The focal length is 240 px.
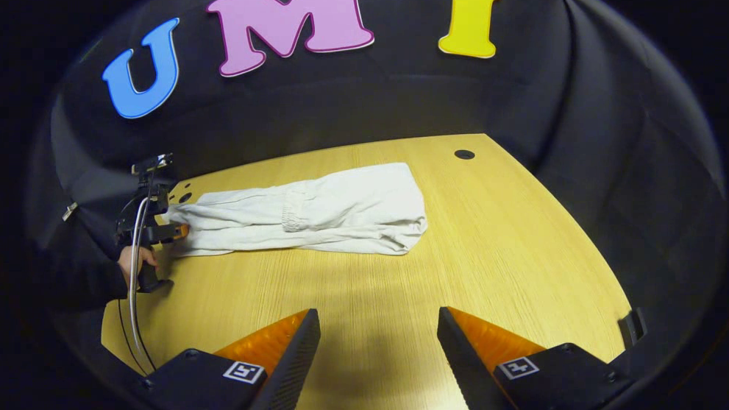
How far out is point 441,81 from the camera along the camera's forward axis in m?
0.487

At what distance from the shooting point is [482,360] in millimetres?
73

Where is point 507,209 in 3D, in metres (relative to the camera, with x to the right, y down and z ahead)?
(0.275, 0.008, 0.396)

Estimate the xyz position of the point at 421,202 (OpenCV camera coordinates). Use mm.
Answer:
(101, -5, 405)

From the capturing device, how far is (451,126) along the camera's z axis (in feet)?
1.965

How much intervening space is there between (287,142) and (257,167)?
5.00 inches

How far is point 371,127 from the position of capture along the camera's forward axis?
59.4cm

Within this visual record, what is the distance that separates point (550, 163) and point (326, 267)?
768 mm

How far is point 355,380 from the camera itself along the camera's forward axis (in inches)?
8.18

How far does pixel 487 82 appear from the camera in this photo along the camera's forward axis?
0.483 meters

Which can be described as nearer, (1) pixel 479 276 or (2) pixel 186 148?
(1) pixel 479 276

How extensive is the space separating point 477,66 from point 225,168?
0.789 meters

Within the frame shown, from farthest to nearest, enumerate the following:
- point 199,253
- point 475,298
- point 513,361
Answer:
point 199,253 > point 475,298 > point 513,361

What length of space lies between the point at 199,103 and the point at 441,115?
0.652 meters

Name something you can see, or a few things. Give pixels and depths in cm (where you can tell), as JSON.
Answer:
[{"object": "tabletop", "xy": [491, 273], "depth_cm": 29.9}, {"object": "cable", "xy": [132, 295]}, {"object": "trousers", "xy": [315, 214], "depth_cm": 41.3}]

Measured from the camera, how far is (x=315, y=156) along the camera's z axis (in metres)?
0.628

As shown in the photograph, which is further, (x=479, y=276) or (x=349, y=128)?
(x=349, y=128)

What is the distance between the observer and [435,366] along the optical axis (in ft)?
0.687
